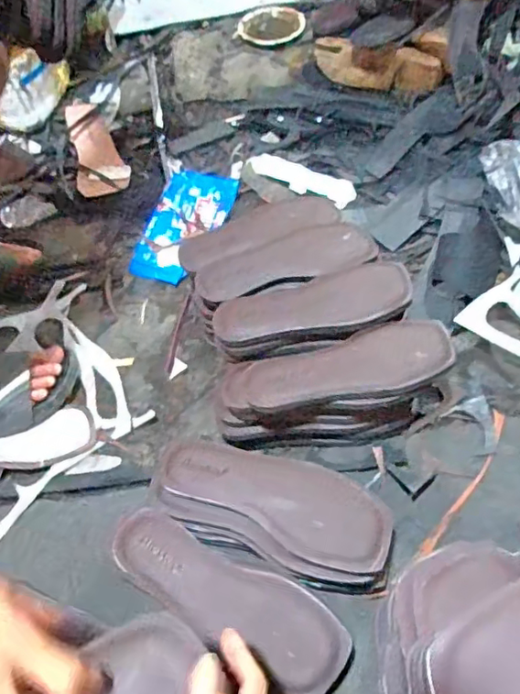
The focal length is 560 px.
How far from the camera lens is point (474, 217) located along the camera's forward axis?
0.858 meters

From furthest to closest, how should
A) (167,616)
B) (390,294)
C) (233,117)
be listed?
(233,117) > (390,294) > (167,616)

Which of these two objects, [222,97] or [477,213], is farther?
[222,97]

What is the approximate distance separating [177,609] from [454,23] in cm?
98.1

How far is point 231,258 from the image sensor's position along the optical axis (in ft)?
2.402

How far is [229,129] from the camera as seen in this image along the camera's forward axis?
1058 millimetres

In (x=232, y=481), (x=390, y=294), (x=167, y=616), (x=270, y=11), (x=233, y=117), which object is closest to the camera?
(x=167, y=616)

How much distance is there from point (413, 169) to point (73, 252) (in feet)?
1.893

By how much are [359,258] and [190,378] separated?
278mm

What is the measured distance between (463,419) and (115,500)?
1.435 ft

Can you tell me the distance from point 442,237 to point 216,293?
375mm

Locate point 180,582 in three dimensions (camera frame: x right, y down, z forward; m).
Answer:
(-0.077, 0.228, 0.544)

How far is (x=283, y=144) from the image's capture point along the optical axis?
1020 mm

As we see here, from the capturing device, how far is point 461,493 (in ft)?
2.055

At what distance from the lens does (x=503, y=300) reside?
0.759 meters

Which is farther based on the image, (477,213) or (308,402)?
(477,213)

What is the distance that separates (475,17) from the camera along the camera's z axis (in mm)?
894

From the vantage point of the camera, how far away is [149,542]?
0.569 metres

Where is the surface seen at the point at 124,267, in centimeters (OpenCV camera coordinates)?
(-21.6, -12.6, 89.3)

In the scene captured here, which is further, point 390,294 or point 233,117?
point 233,117

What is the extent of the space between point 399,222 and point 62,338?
54.7cm

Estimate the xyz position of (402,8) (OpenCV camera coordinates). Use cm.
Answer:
(25.1, -59.5, 98.3)

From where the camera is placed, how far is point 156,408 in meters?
0.747
